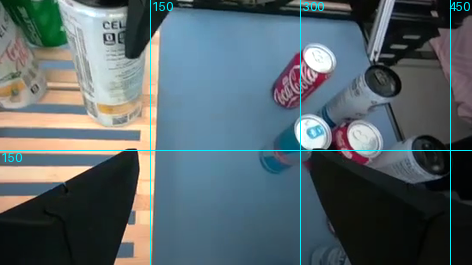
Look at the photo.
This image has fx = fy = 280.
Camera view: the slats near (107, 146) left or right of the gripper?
left
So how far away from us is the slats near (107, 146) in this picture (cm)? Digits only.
28.1
